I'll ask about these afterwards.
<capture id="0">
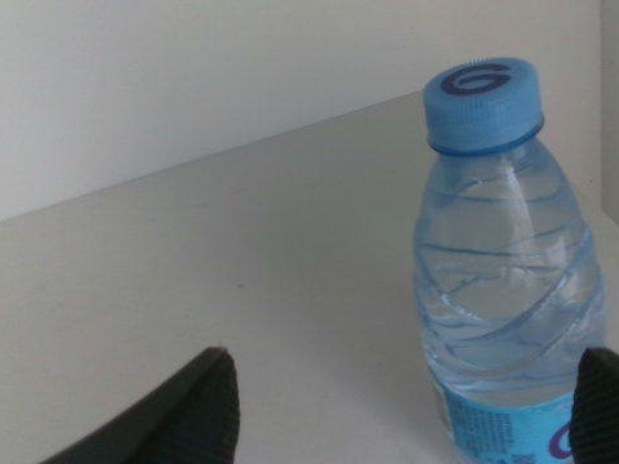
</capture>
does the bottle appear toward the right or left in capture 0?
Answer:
right
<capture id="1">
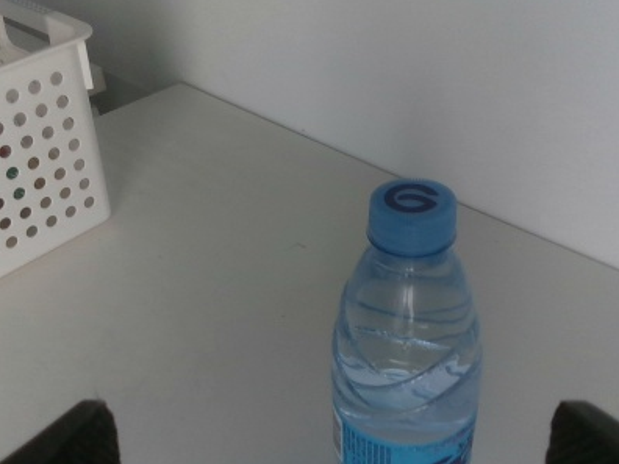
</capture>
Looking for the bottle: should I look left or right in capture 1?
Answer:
right
